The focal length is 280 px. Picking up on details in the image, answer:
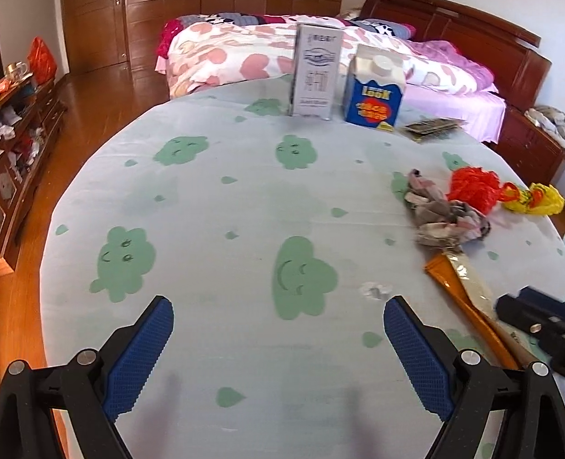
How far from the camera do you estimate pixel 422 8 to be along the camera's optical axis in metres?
1.773

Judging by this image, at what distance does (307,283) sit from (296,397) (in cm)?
7.7

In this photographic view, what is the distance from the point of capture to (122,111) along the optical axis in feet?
5.771

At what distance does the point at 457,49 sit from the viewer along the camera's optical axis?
4.916 ft

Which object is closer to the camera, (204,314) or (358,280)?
(204,314)

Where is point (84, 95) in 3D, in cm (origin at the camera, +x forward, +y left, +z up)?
(203.1, 192.3, 129.4)

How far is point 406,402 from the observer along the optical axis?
0.128 m

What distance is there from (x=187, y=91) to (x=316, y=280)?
2.762 ft

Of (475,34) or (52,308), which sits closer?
(52,308)

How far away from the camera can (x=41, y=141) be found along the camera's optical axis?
114.5cm

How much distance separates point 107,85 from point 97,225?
2946mm

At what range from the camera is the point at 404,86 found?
32.0 centimetres

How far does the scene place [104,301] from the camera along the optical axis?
152 mm

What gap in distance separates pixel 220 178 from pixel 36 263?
3.580 ft

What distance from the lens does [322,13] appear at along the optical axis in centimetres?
288.0

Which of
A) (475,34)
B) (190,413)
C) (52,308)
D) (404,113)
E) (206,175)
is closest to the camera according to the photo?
(190,413)

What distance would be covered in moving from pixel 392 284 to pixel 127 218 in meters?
0.210

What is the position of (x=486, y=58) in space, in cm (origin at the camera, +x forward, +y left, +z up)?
(140.5, -153.4, 126.3)

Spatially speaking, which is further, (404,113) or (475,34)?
(475,34)

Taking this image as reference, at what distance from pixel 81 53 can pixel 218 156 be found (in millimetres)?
3820

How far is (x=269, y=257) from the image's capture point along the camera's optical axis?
199 mm

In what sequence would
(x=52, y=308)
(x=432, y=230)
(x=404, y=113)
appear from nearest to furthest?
(x=52, y=308)
(x=432, y=230)
(x=404, y=113)

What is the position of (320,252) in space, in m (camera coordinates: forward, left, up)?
(0.207, -0.028, -0.017)
